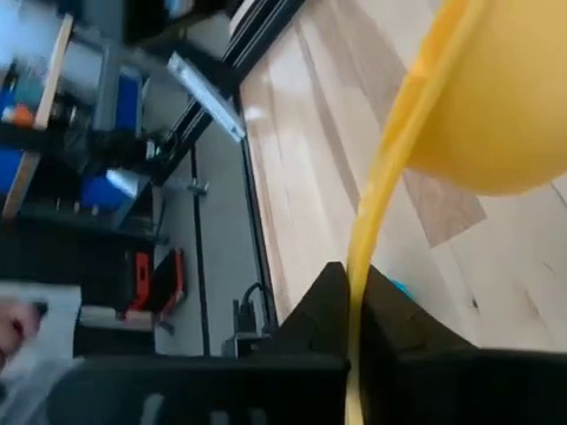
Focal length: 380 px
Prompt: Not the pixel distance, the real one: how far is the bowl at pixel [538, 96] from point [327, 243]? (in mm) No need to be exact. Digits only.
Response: 305

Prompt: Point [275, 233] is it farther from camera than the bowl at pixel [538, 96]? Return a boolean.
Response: True

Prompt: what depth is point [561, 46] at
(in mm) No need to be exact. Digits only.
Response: 64

